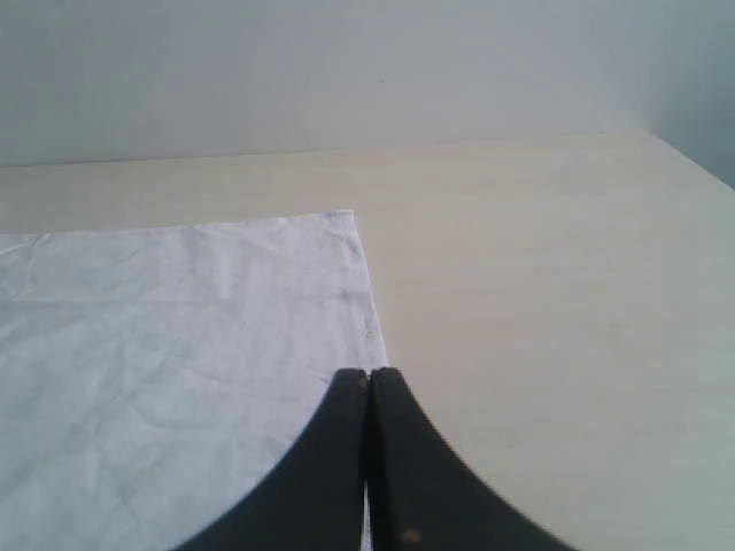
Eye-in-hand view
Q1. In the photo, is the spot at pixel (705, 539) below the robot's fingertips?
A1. yes

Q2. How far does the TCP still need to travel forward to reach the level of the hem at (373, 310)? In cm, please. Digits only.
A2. 27.9

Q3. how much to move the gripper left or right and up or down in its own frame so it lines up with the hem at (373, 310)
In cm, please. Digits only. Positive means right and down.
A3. 1.0, 11.5

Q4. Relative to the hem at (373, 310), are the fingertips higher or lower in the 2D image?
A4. lower

